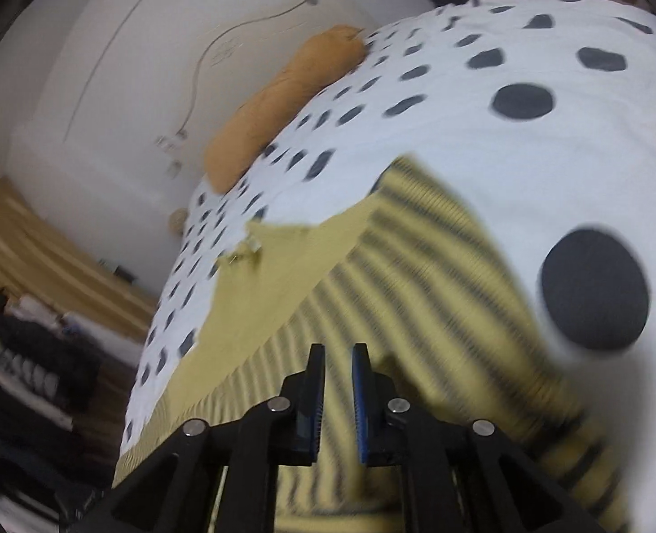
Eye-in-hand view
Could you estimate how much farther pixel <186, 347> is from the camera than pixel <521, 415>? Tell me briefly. Around 35 cm, I think.
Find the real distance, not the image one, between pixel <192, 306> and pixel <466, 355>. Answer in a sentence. They're about 54 cm apart.
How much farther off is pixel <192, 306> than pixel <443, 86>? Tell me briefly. Something like 25 cm.
